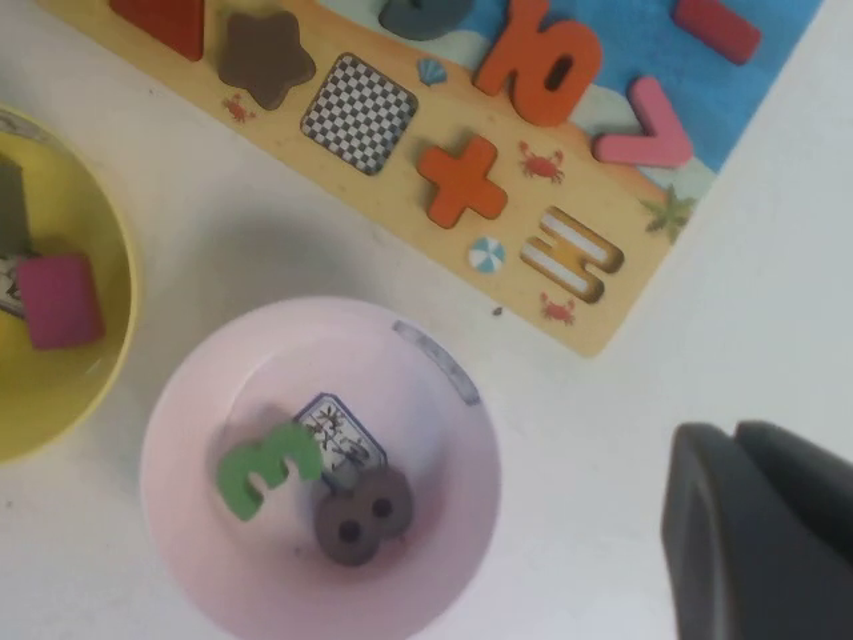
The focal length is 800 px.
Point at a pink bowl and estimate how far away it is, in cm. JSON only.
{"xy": [440, 402], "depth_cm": 31.3}
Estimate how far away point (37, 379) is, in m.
0.31
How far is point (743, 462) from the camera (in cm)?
9.9
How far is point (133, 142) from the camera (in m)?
0.32
